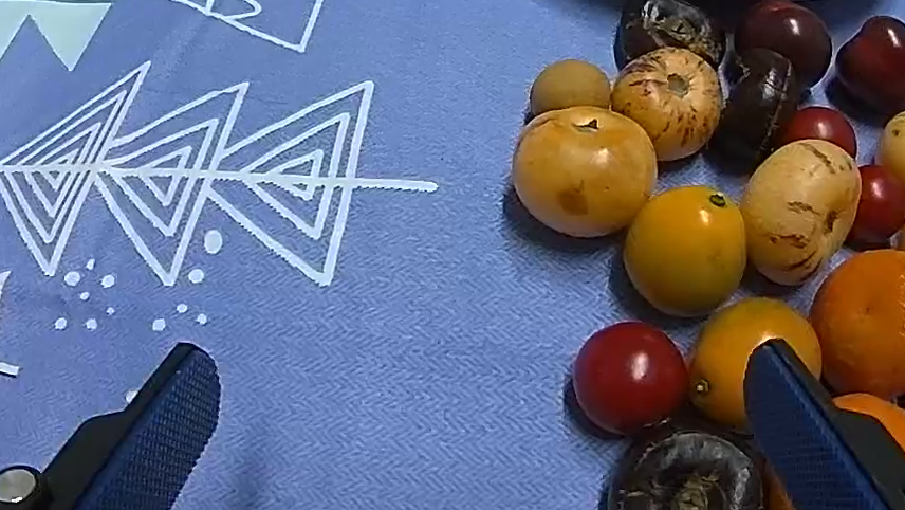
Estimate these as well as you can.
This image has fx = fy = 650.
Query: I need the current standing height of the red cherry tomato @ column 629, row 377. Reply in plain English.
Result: The red cherry tomato @ column 629, row 377 stands 1.0 inches high.
